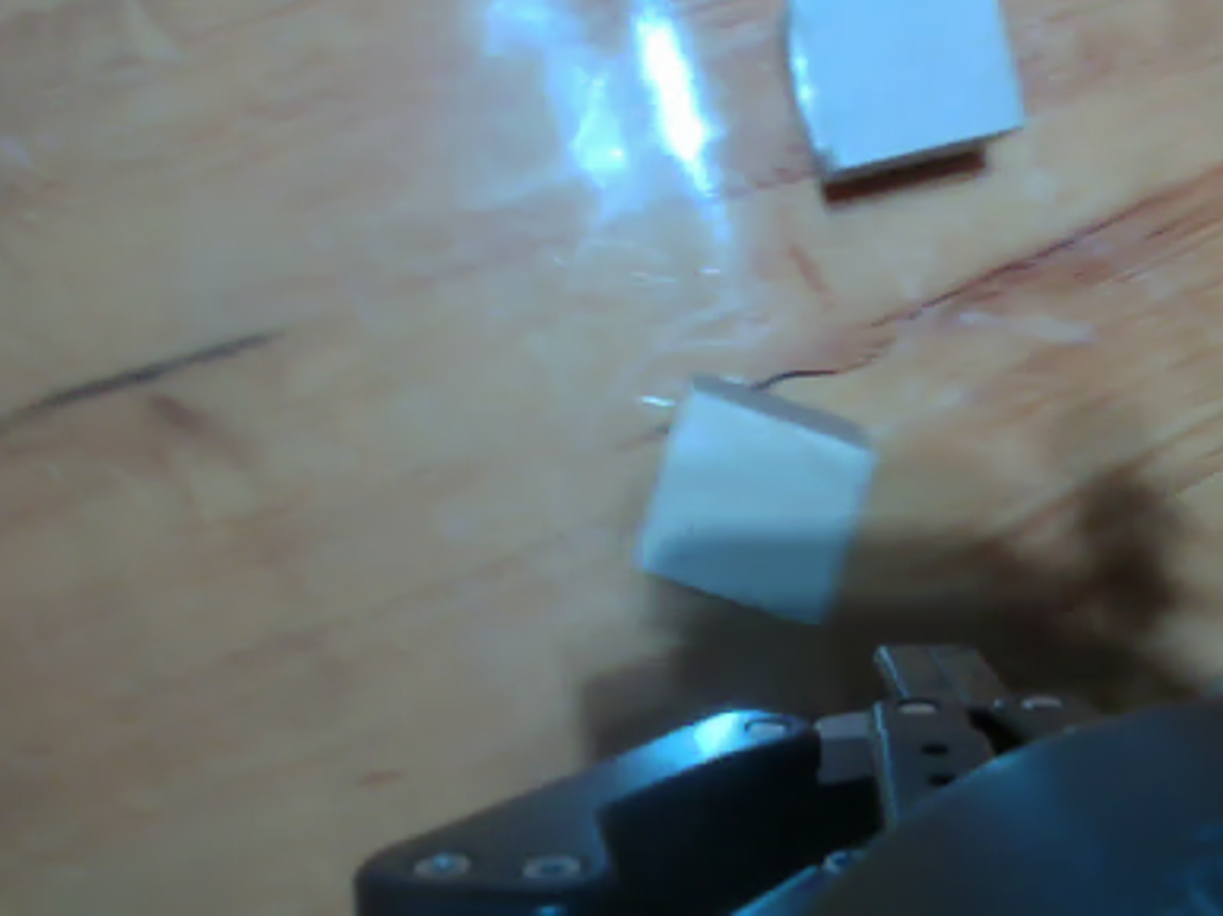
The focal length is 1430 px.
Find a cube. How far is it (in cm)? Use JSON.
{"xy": [755, 505], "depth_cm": 35.9}
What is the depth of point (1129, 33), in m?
0.406
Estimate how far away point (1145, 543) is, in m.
0.410
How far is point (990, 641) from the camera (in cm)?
41.1
